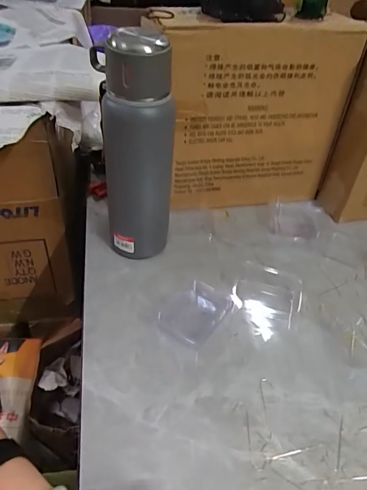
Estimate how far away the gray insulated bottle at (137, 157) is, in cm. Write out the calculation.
Opposite edges: (129, 27), (143, 259)
Actual size ≈ 28.0 cm
Size in pixels = √((143 - 129)² + (259 - 27)²) = 232 px
Focal length ≈ 390 px
Distance from the camera = focal length · actual size / size in pixels = 390 · 28.0 / 232 = 47.1 cm
